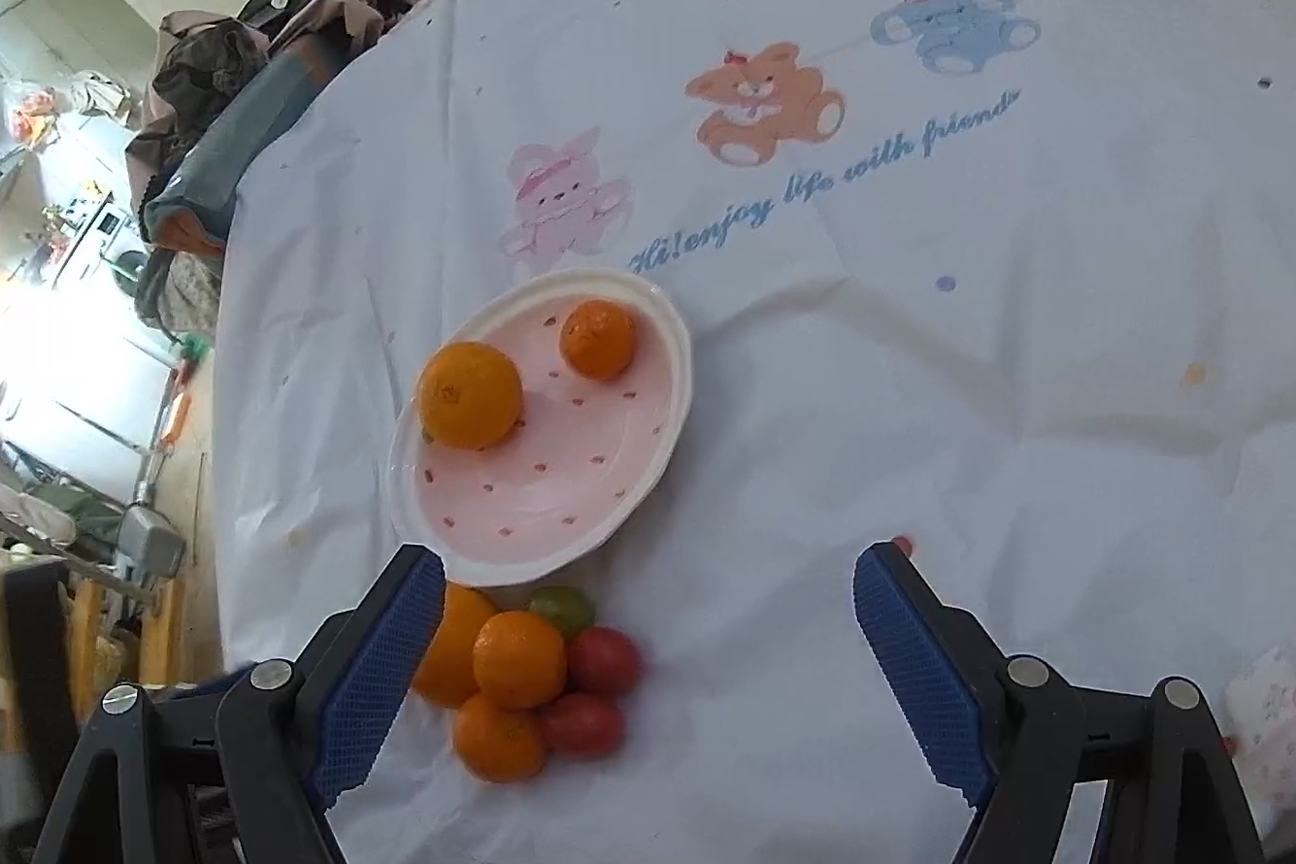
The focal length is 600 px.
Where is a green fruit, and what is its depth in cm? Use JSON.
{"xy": [564, 608], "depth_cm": 25.7}
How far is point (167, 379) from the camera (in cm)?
211.2
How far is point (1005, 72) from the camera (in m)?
0.296
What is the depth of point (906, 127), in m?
0.316
